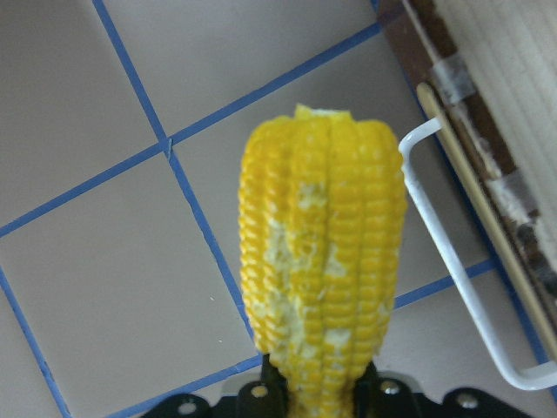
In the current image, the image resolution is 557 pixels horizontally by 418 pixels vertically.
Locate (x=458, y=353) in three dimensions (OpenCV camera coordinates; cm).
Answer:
(16.9, 13.6, 38.4)

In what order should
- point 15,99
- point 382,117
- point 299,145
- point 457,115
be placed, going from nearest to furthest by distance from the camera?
point 299,145
point 457,115
point 382,117
point 15,99

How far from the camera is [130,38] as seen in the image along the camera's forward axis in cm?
41.0

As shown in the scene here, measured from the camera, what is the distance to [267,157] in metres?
0.108

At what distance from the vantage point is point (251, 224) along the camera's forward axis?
11.3 cm

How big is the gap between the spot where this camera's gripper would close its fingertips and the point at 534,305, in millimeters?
145

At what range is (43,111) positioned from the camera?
430 mm

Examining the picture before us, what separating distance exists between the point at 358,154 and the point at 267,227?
3.0 cm

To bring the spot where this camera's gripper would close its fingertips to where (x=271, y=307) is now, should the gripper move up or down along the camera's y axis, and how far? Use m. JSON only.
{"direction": "up", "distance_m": 0.030}

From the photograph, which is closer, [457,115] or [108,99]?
[457,115]

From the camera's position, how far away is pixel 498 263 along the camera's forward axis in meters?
0.372

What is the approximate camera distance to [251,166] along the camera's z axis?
111 millimetres

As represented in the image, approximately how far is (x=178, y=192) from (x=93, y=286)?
0.142 meters

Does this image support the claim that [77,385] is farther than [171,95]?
Yes

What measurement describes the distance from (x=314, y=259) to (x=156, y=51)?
14.69 inches

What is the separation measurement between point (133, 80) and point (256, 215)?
1.182 feet

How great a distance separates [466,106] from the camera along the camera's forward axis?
0.189 meters

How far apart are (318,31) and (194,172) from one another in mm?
182

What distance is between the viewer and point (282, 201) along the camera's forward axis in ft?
0.346

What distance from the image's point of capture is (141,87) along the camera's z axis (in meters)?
0.412

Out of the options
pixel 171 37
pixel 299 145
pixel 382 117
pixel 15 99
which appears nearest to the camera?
pixel 299 145

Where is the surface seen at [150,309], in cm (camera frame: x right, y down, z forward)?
(-13.7, 10.5, 42.8)

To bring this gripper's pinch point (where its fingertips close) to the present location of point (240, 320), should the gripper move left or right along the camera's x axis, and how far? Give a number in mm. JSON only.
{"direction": "left", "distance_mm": 54}

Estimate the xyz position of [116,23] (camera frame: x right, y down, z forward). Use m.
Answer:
(-0.168, -0.191, 0.411)

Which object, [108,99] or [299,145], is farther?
[108,99]

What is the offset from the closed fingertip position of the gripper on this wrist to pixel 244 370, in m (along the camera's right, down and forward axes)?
(-0.050, 0.108, 0.258)

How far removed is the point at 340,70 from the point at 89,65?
0.849 ft
